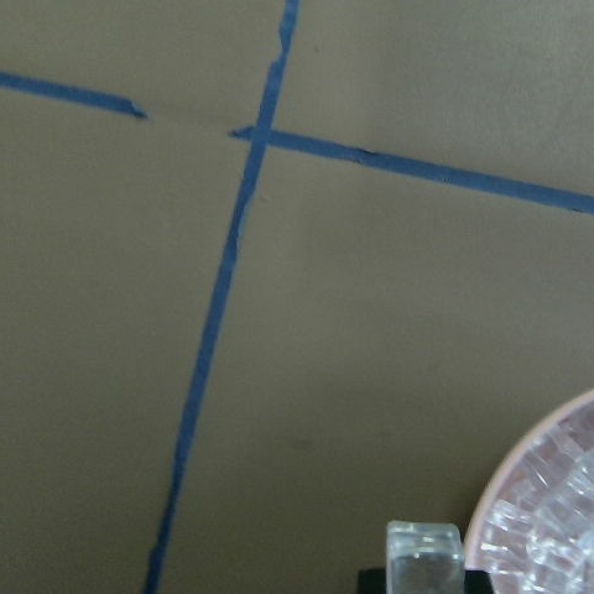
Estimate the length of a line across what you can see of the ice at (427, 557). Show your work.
Real size ≈ 2.0 cm
Edge pixels: (387, 557), (463, 557)
Apparent size = 463 - 387 = 76 px
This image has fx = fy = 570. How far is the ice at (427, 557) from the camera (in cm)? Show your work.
Distance = focal length * real size / apparent size = 570 * 2.0 / 76 = 15.0 cm
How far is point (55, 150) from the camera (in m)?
0.362
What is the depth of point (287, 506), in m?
0.338
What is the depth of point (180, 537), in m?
0.344
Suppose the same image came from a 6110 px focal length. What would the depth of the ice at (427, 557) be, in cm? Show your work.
Distance = focal length * real size / apparent size = 6110 * 2.0 / 76 = 160.8 cm
